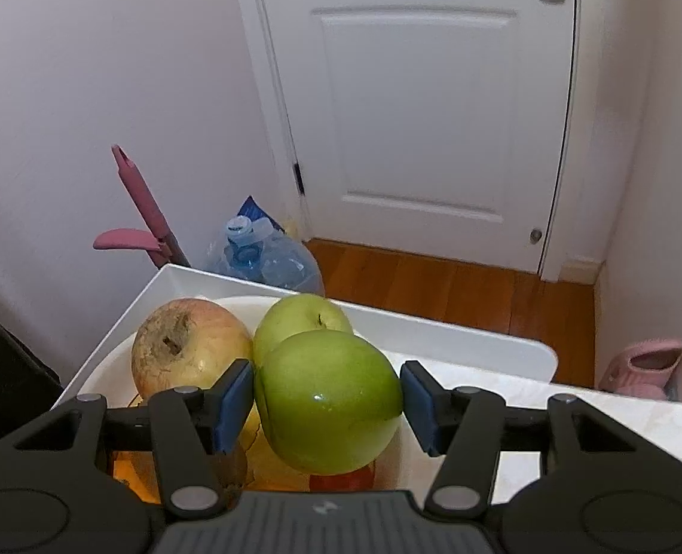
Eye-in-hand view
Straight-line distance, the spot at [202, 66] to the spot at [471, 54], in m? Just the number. 0.628
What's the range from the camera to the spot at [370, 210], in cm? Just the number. 135.2
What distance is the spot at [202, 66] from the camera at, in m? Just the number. 0.928
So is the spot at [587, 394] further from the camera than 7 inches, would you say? yep
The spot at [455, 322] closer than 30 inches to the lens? nope
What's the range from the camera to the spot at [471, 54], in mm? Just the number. 903
